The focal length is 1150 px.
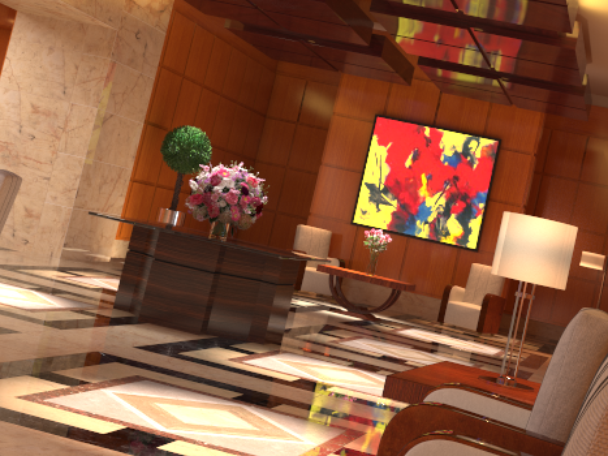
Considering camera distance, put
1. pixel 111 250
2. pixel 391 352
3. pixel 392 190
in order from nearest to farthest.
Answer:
1. pixel 391 352
2. pixel 111 250
3. pixel 392 190

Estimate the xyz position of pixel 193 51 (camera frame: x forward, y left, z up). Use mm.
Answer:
(16858, 1591, 2556)

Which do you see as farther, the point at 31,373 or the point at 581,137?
the point at 581,137

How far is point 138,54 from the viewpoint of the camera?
14.5m

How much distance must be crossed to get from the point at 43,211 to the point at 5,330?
6684mm

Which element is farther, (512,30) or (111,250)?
(111,250)

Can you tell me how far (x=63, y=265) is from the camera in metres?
13.1

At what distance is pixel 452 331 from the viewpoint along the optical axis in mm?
15738

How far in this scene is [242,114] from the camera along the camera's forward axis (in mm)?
19397

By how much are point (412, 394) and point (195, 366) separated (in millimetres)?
3248

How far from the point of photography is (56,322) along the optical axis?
8.23 m

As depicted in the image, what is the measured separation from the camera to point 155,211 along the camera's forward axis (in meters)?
16.9

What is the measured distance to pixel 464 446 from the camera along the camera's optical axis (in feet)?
9.67

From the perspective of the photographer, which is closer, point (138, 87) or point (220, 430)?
point (220, 430)

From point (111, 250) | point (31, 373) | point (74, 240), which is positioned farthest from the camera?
point (111, 250)

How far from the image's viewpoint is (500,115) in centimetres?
1724

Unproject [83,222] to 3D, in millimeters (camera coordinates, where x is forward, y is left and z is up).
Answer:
(14180, 2587, 87)

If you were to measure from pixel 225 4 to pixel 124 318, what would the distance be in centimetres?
535

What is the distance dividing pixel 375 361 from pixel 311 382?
7.15ft

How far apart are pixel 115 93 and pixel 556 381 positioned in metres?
11.3

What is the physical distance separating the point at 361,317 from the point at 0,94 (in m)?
5.10

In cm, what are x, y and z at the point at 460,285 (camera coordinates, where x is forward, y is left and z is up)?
(1727, -234, -87)

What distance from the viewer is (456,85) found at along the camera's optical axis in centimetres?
1556
